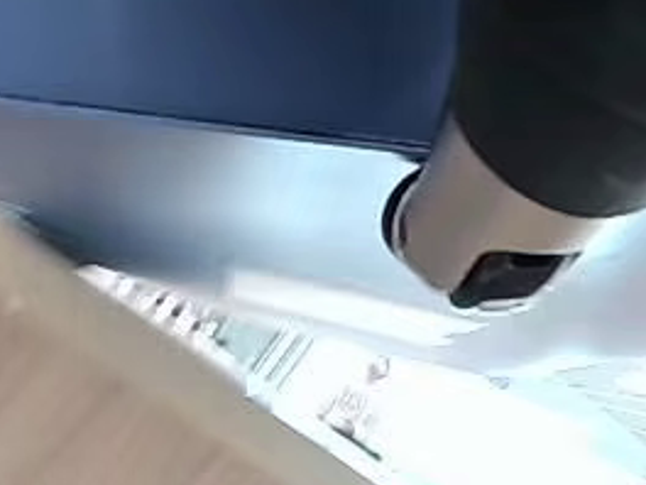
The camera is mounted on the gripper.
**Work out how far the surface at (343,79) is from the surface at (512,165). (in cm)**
Measured point to point, the surface at (343,79) and the surface at (512,165) are 3.5 centimeters apart.

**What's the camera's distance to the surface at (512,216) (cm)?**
The estimated depth of the surface at (512,216) from the camera is 8.1 centimeters.

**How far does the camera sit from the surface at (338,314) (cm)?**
Seen from the camera, the surface at (338,314) lies at a depth of 26.1 centimeters.

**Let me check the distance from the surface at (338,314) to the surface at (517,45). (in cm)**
distance from the surface at (338,314) to the surface at (517,45) is roughly 20.1 centimeters

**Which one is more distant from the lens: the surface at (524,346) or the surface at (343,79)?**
Of the surface at (524,346) and the surface at (343,79), the one with the larger depth is the surface at (524,346).

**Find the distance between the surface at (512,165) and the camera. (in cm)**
Along the camera's viewing axis, the surface at (512,165) is 7.4 centimeters out.

